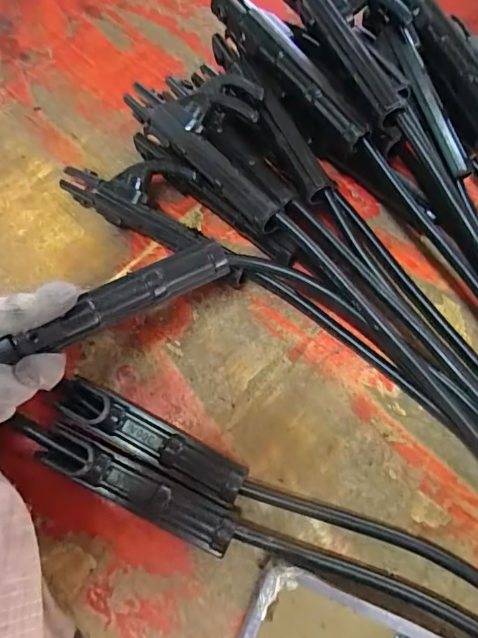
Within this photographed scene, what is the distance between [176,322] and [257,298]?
0.243ft

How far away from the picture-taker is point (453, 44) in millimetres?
373

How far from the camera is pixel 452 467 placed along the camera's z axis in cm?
33.9

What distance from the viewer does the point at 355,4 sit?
0.38 meters

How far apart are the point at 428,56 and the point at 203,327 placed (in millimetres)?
321

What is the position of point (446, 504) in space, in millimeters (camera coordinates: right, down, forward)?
(159, 141, 330)

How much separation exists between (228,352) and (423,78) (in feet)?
0.97

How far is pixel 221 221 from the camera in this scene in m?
0.43

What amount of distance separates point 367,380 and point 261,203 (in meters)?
0.17

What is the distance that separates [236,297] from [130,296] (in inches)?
4.09

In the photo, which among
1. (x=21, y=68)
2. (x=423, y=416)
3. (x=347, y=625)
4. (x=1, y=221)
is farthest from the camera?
(x=21, y=68)

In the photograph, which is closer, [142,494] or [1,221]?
[142,494]

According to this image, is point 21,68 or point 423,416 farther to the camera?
point 21,68

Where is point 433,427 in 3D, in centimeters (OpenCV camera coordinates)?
(15.8, 8.8, 35.0)

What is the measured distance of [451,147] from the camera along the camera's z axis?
0.38 m

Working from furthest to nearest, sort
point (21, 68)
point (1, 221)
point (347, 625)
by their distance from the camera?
point (21, 68) > point (1, 221) > point (347, 625)

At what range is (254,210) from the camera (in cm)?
35.1

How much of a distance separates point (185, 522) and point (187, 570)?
0.127ft

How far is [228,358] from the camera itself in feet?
1.25

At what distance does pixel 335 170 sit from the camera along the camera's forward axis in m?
0.43

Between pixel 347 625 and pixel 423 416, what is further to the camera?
pixel 423 416

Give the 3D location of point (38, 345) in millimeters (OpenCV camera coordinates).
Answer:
(-131, 17, 311)

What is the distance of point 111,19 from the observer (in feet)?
1.71
